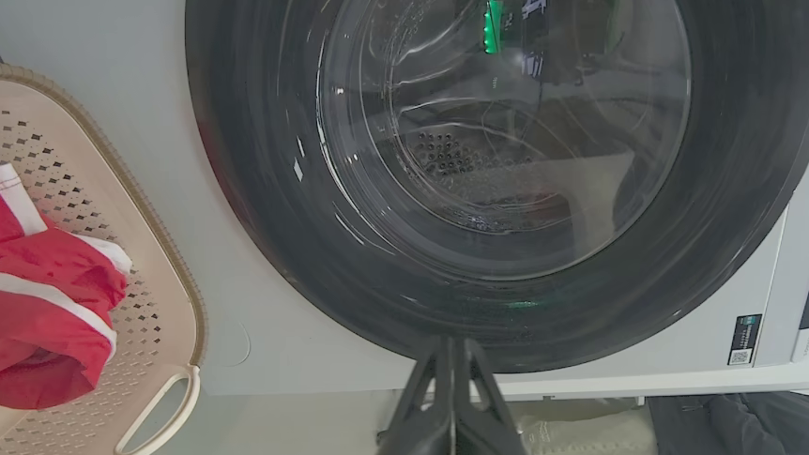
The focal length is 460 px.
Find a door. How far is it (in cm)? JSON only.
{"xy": [507, 133], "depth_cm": 40.1}
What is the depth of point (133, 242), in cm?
39.8
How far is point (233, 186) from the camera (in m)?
0.373
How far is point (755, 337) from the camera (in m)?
0.439
